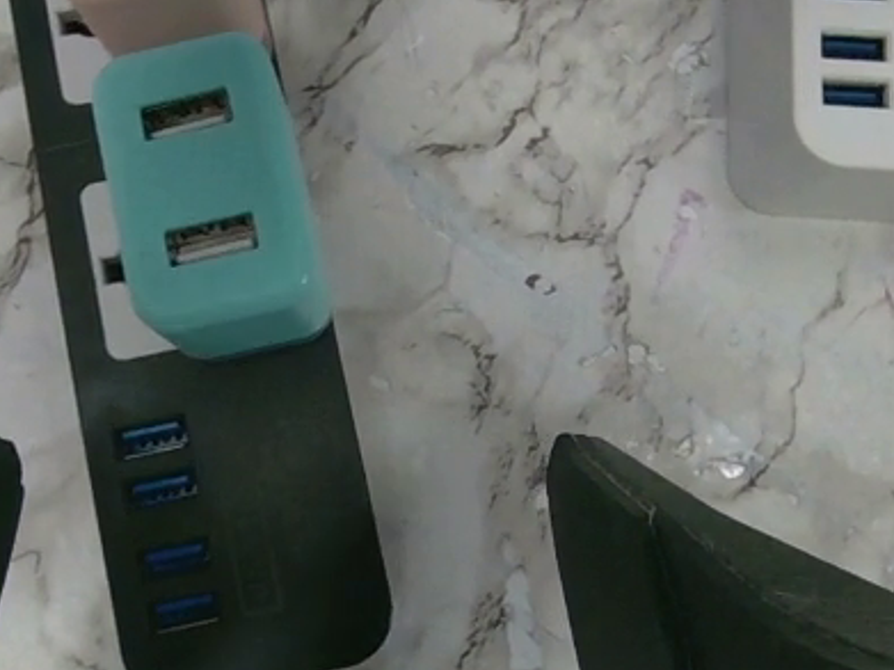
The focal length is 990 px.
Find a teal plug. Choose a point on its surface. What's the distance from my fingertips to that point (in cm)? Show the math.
Where the fingertips would meet: at (288, 461), depth: about 14.9 cm
Teal plug: at (204, 200), depth: about 13.4 cm
Forward = object depth - fingertip depth = 13.4 - 14.9 = -1.5 cm
Right of the fingertips: about -1.1 cm
Down from the fingertips: about -3.7 cm
Total distance = sqrt(forward^2 + right^2 + down^2) = sqrt((-1.5)^2 + (-1.1)^2 + (-3.7)^2) = 4.1 cm
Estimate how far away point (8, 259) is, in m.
0.213
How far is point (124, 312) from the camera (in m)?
0.180
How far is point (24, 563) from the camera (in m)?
0.204
